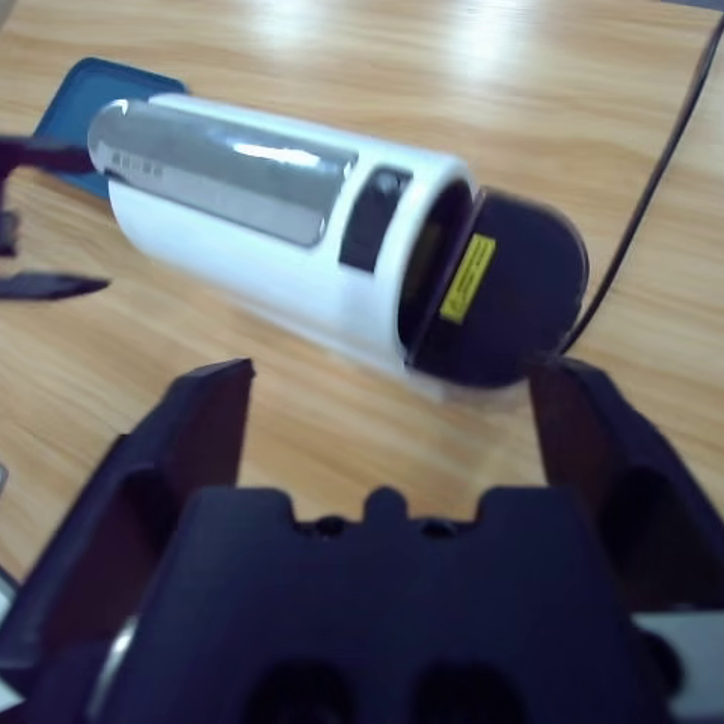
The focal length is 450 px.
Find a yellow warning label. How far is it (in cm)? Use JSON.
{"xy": [480, 252], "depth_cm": 23.6}
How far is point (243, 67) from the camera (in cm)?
53.2
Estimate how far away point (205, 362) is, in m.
0.477
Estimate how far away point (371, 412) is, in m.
0.416
